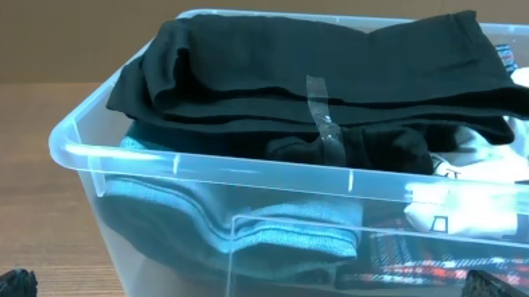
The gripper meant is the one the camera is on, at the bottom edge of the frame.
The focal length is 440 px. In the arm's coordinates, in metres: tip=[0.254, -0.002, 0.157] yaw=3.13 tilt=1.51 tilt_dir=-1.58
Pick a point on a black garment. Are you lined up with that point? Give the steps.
Black garment: pixel (414, 74)
Going straight down, the gripper lands: below the picture
Error right in the picture ≈ 0.107 m
Error up in the picture ≈ 0.204 m
Picture right, in the arm's axes = (cos(yaw), sin(yaw)) = (cos(3.13), sin(3.13)) = (-1.000, 0.012)
Picture up, in the arm's axes = (-sin(yaw), cos(yaw)) = (-0.012, -1.000)
Move = error right × picture right + error up × picture up = 0.107 × (-1.000, 0.012) + 0.204 × (-0.012, -1.000) = (-0.109, -0.203) m
Goal = tip + move = (0.254, -0.002) + (-0.109, -0.203) = (0.145, -0.205) m
Length of the move = √((-0.109)² + (-0.203)²) = 0.230 m
Lined up (within 0.02 m)? 0.230 ≥ 0.02, so no
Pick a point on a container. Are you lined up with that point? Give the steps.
Container: pixel (213, 285)
Going straight down, the gripper lands: below the picture
Error right in the picture ≈ -0.021 m
Error up in the picture ≈ 0.118 m
Picture right, in the arm's axes = (cos(yaw), sin(yaw)) = (cos(3.13), sin(3.13)) = (-1.000, 0.012)
Picture up, in the arm's axes = (-sin(yaw), cos(yaw)) = (-0.012, -1.000)
Move = error right × picture right + error up × picture up = -0.021 × (-1.000, 0.012) + 0.118 × (-0.012, -1.000) = (0.020, -0.118) m
Goal = tip + move = (0.254, -0.002) + (0.020, -0.118) = (0.274, -0.120) m
Length of the move = √(0.020² + (-0.118)²) = 0.120 m
Lined up (within 0.02 m)? 0.120 ≥ 0.02, so no
